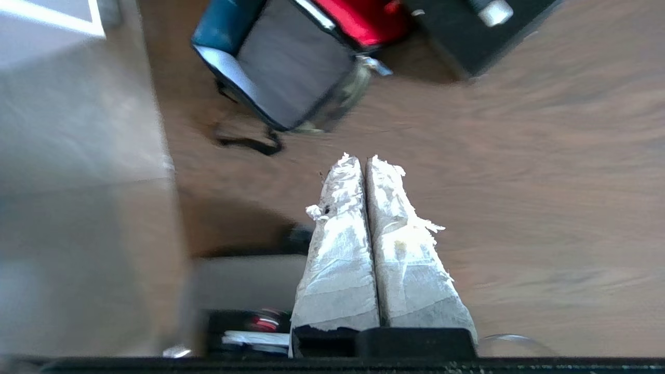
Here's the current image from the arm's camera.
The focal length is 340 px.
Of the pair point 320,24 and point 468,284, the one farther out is point 468,284.
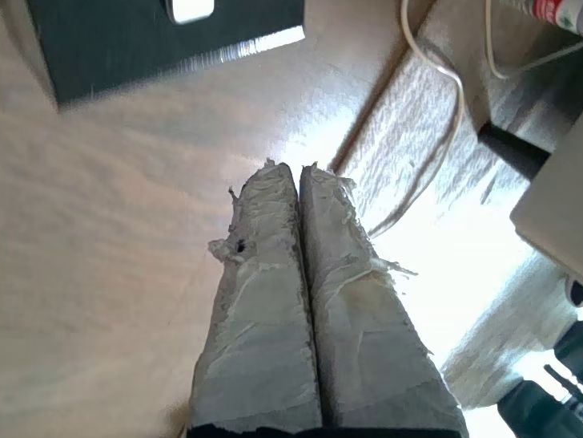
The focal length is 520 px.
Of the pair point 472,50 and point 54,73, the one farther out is point 472,50.
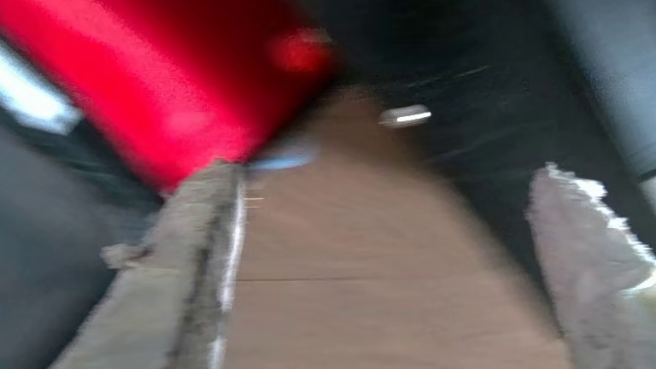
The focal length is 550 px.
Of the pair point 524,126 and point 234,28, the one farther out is point 234,28.
